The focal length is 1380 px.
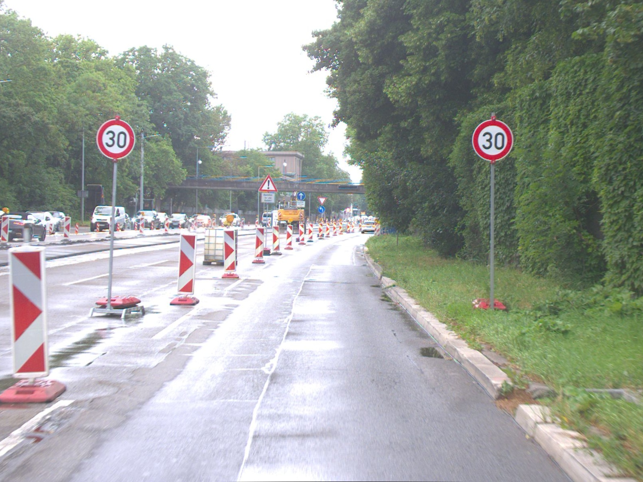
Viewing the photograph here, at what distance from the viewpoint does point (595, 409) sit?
32.4 feet

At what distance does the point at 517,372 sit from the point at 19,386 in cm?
435

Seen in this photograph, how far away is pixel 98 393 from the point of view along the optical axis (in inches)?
466

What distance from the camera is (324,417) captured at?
35.4ft

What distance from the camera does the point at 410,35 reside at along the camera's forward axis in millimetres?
41152

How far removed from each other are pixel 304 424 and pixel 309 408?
1111 millimetres

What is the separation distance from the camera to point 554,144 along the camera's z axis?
25230 millimetres

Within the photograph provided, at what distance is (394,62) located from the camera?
42.0 m

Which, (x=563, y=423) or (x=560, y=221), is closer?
(x=563, y=423)

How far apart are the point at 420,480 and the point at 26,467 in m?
2.39

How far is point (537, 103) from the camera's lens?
30768 mm

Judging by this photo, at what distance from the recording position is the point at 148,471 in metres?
8.33

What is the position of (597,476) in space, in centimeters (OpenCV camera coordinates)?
(156, 133, 778)

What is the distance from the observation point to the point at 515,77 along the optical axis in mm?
36411

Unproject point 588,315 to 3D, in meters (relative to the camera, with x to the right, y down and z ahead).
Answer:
(3.47, 0.96, 17.87)

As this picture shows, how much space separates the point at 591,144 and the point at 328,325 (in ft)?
25.2

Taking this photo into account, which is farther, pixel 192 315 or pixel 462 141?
pixel 462 141

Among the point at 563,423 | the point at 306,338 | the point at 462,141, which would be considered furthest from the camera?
the point at 462,141

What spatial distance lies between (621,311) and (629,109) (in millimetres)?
4550

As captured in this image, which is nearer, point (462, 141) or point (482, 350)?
point (482, 350)

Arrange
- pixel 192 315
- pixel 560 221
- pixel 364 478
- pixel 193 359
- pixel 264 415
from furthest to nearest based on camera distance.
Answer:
pixel 560 221 → pixel 192 315 → pixel 193 359 → pixel 264 415 → pixel 364 478

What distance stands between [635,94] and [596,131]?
431 centimetres

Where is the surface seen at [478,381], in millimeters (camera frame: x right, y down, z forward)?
(1502, 1340, 13167)
